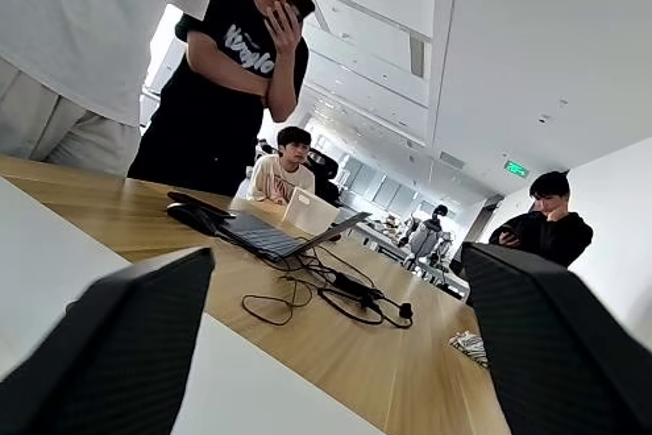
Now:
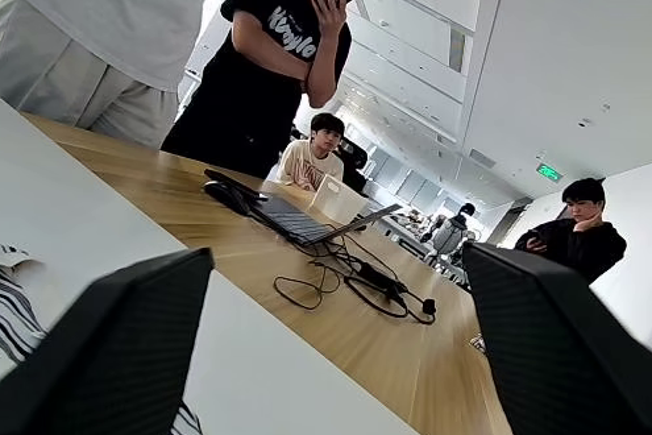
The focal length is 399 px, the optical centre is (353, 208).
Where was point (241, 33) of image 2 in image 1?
[196, 53]
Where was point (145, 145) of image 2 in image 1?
[108, 174]
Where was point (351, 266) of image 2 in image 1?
[324, 278]
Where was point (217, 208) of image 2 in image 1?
[182, 231]
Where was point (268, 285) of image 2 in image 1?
[235, 305]
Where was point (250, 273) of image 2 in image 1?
[217, 294]
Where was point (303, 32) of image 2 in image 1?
[260, 48]
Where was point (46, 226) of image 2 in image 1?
out of view
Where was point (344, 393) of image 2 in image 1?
[315, 407]
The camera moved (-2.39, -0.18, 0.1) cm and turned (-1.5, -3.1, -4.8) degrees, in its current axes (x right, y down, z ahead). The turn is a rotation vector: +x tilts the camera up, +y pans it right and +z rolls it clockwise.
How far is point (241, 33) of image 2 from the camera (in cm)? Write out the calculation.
Same point in image 1: (196, 53)
Lens distortion: small
Without the rotation = (196, 53) rotated by (1.5, 3.1, 4.8) degrees = (233, 32)
Disparity in x = 233 − 241 = -8 px, too small to triangulate
Estimated depth ≈ 107.3 cm
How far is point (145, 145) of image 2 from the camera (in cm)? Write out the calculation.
Same point in image 1: (108, 174)
Lens distortion: small
Without the rotation = (108, 174) rotated by (1.5, 3.1, 4.8) degrees = (140, 146)
Disparity in x = 140 − 145 = -5 px, too small to triangulate
Estimated depth ≈ 89.7 cm
